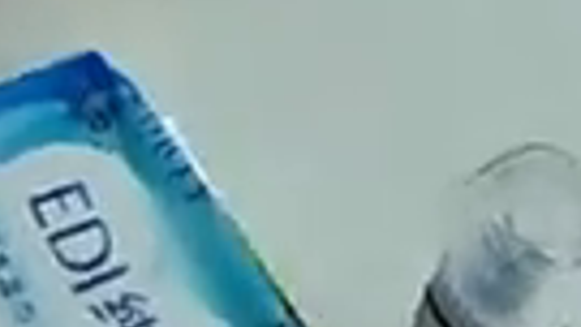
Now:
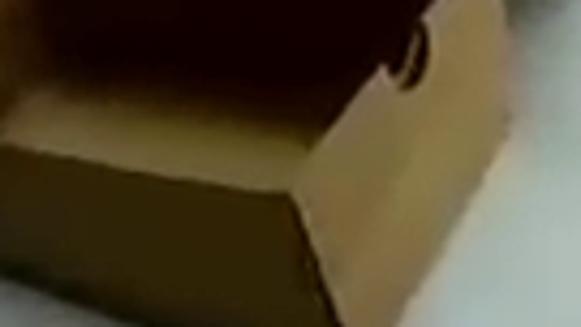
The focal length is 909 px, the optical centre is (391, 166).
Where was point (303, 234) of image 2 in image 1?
out of view
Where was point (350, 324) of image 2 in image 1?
out of view
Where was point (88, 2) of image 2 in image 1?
out of view
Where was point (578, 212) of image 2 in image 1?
out of view
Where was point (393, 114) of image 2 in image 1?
out of view
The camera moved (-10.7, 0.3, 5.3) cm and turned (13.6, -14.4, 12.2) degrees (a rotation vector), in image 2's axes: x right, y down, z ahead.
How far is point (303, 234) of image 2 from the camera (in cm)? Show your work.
Same point in image 1: out of view, so can't triangulate
Depth ~ 26.1 cm
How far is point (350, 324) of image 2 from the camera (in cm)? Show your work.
Same point in image 1: out of view, so can't triangulate
Depth ~ 29.4 cm
